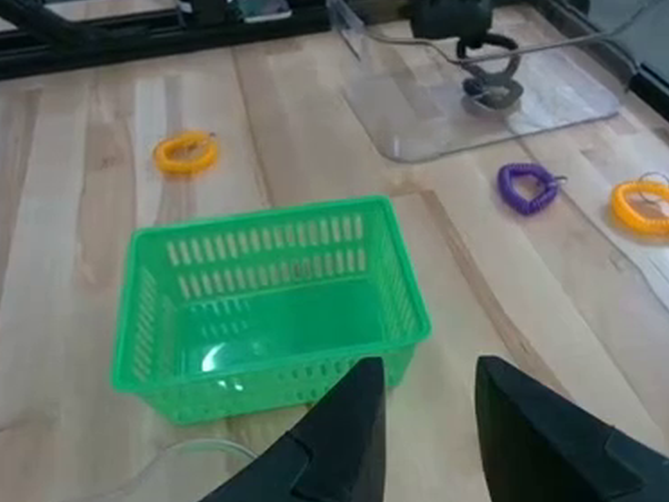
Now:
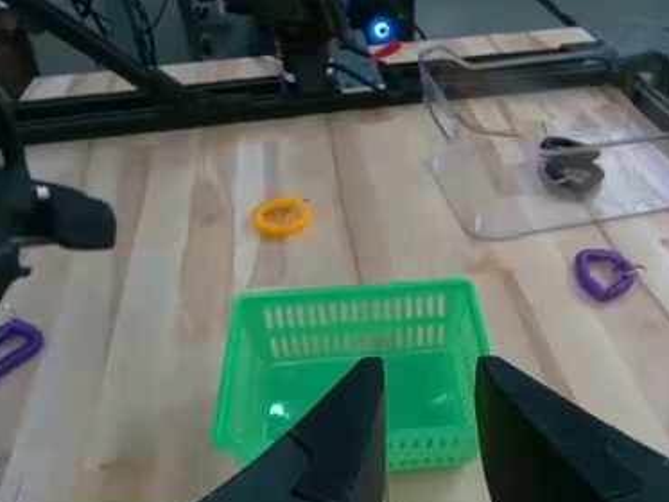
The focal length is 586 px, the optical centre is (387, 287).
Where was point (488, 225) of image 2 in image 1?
[407, 147]
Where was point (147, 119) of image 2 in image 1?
[30, 59]
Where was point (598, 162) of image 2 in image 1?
[516, 78]
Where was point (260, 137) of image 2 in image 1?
[159, 73]
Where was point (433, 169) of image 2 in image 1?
[347, 96]
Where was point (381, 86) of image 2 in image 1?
[287, 14]
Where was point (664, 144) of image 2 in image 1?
[580, 55]
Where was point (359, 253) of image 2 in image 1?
[272, 186]
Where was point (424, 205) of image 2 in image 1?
[339, 132]
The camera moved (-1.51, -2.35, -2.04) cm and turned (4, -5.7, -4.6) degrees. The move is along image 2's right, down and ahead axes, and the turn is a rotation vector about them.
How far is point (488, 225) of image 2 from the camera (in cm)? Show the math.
In image 1: (407, 147)
Lens distortion: small
Without the rotation = (407, 147) rotated by (-4, 5.7, 4.6) degrees = (475, 193)
Parallax in y = 193 − 225 = -32 px
Pixels from centre = 193 − 287 = -94 px
Depth = (focal length × move down − pixels from centre × move ahead) ÷ parallax = (586 × (-2.35) − (-94) × (-2.04)) ÷ (-32) = (-1377.1 − 191.76) ÷ (-32) = -1568.86 ÷ (-32) = 49.0 cm
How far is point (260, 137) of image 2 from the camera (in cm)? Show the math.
In image 1: (159, 73)
Lens distortion: small
Without the rotation = (159, 73) rotated by (-4, 5.7, 4.6) degrees = (243, 110)
Parallax in y = 110 − 137 = -27 px
Pixels from centre = 110 − 287 = -177 px
Depth = (focal length × move down − pixels from centre × move ahead) ÷ parallax = (586 × (-2.35) − (-177) × (-2.04)) ÷ (-27) = (-1377.1 − 361.08) ÷ (-27) = -1738.18 ÷ (-27) = 64.4 cm
